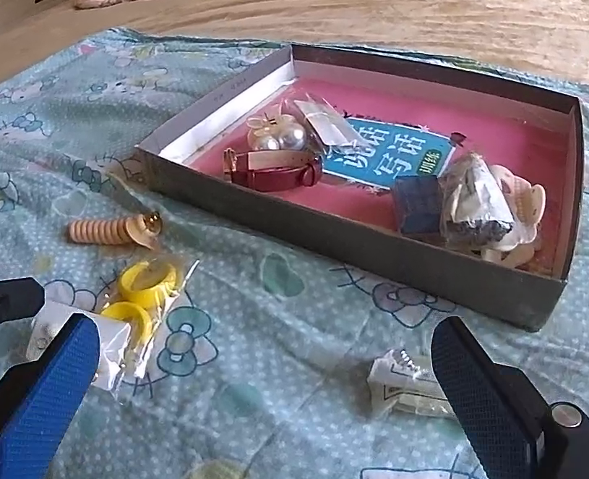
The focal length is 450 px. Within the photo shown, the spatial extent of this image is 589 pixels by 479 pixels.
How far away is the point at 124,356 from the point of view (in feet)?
0.757

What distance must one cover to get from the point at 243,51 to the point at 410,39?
0.220 metres

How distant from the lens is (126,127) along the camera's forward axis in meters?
0.421

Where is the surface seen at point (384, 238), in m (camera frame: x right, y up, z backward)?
(0.047, 0.000, -0.230)

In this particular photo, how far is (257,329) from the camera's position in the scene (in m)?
0.241

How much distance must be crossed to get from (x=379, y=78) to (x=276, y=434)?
0.343m

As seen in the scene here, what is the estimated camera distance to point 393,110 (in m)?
0.387

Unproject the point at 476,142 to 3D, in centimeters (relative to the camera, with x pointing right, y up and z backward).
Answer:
(15.1, 7.7, -33.9)

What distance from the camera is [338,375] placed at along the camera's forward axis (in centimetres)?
21.9

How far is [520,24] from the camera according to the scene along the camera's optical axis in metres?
0.563

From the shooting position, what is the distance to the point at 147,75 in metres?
0.513

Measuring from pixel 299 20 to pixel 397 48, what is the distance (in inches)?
7.60

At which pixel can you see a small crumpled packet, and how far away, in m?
[403,382], 0.196 m

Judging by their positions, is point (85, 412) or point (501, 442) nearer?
point (501, 442)

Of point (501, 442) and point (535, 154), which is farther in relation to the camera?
point (535, 154)

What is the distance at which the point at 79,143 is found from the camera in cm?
41.3

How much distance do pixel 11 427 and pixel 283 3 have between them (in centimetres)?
78.3

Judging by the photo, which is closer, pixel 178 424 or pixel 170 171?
pixel 178 424
